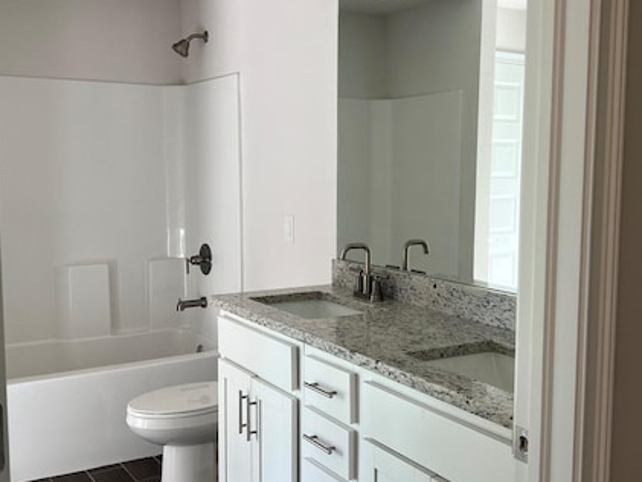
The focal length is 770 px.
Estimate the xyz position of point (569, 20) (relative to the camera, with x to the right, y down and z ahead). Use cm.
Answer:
(36, -32, 111)

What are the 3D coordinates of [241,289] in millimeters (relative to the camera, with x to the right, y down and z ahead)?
(-403, 245, 3918)

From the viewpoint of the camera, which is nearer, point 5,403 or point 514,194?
point 5,403

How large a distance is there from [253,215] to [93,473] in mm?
1386

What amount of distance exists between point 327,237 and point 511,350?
118 cm

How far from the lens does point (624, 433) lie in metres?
1.21

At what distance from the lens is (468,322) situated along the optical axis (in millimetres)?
2384

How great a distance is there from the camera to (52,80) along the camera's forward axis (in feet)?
13.5

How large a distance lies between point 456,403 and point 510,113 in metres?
1.03

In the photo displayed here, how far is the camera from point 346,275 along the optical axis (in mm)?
2979

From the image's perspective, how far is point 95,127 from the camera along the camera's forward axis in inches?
168

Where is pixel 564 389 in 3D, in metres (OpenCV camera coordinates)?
(0.37, 0.22, 1.16)

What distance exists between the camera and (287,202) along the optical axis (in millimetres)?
3423

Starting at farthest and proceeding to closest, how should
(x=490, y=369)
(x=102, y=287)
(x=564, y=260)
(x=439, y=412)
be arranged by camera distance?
(x=102, y=287) → (x=490, y=369) → (x=439, y=412) → (x=564, y=260)

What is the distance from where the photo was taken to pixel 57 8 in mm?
4086

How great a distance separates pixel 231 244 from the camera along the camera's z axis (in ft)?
13.1

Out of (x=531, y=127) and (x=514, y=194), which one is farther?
(x=514, y=194)

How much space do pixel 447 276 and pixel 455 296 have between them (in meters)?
0.09

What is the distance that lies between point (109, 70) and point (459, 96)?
8.09 ft

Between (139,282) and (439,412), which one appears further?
(139,282)

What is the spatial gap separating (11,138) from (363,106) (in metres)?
2.12

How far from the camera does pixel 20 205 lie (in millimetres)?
4108

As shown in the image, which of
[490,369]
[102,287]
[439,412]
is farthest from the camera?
[102,287]
